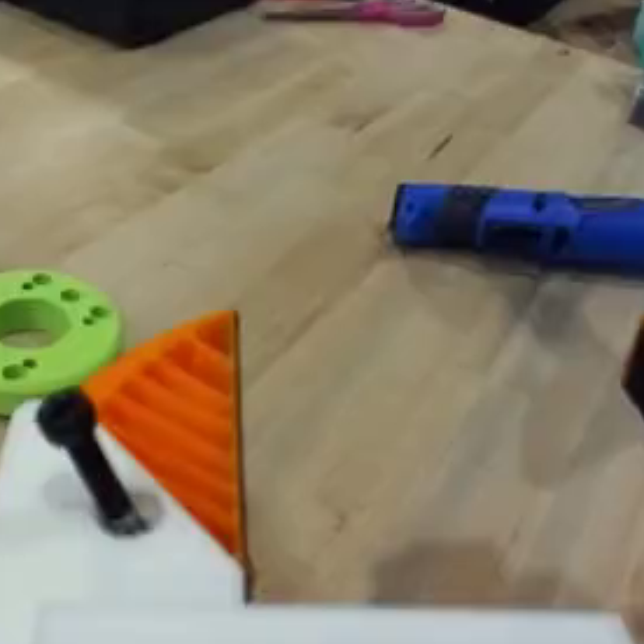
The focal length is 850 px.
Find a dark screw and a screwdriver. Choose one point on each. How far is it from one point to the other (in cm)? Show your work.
Dark screw: at (89, 460), depth ≈ 12.7 cm
Screwdriver: at (544, 229), depth ≈ 52.0 cm
Difference in the image plane ≈ 22.0 cm
Depth difference = 52.0 - 12.7 = 39.3 cm
Distance = √(difference in the image plane² + depth difference²) = √(22.0² + 39.3²) = 45.0 cm
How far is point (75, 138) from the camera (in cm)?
59.1
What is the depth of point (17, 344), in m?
0.415
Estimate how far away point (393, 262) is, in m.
0.522
